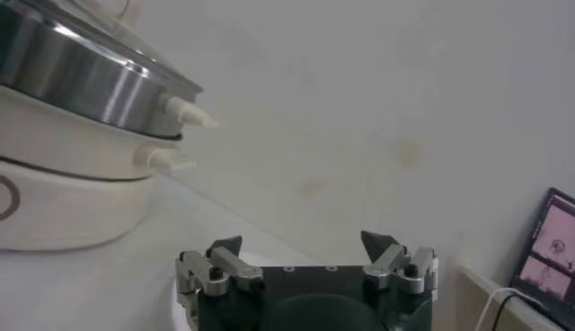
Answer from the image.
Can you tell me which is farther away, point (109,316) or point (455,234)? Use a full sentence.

Of the two, point (109,316) and point (455,234), the farther is point (455,234).

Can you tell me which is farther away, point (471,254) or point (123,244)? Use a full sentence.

Of the two, point (471,254) and point (123,244), the farther is point (471,254).

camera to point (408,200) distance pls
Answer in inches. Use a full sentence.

The distance from the camera to point (408,200) comes out to 26.3 inches.

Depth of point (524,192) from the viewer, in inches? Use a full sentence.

The distance from the camera to point (524,192) is 26.2 inches.

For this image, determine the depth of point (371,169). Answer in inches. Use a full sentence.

In camera coordinates, point (371,169) has a depth of 26.2 inches.

